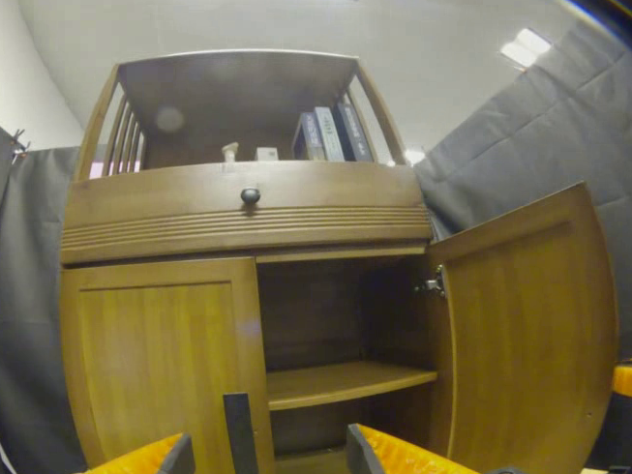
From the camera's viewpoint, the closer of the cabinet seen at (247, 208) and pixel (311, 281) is the cabinet seen at (247, 208).
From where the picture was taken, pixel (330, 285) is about 809 millimetres away.
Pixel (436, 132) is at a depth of 2397 millimetres.
